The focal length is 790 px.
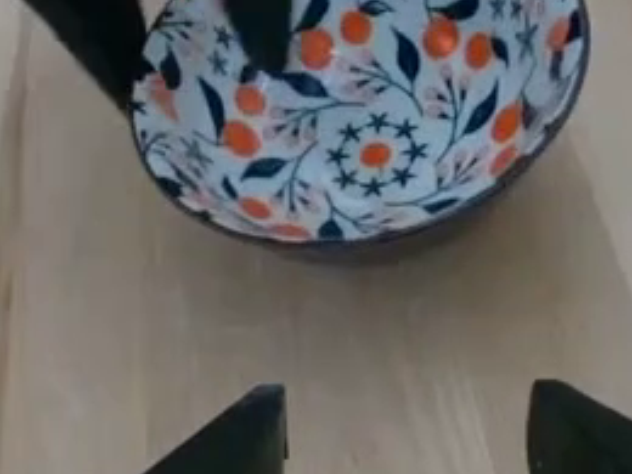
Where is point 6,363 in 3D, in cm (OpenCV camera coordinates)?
(-9.8, 4.0, 24.7)

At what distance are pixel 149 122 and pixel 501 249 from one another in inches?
4.21

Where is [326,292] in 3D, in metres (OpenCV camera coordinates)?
(0.003, 0.017, 0.235)

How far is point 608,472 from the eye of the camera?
0.255 ft

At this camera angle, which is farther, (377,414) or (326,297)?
(326,297)

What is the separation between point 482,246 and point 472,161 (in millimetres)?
25

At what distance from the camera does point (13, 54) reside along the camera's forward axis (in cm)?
32.5

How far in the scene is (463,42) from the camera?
239 mm

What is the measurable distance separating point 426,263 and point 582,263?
44mm

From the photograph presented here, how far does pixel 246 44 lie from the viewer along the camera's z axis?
20.8cm

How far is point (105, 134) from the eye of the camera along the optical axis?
0.289m

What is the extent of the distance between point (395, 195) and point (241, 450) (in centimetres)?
16.8

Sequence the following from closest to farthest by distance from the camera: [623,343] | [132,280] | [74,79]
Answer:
[623,343]
[132,280]
[74,79]

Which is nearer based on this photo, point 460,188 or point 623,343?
point 623,343

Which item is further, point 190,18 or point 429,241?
point 190,18

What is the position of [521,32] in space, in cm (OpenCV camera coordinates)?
(5.8, -5.7, 22.3)

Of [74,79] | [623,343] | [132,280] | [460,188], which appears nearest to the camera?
[623,343]

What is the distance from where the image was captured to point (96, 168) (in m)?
0.282

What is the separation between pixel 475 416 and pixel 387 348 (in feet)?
0.102

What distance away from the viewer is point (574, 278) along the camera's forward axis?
0.718 feet

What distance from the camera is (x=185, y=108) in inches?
9.34

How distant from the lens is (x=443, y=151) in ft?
0.792

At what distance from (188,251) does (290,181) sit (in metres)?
0.040
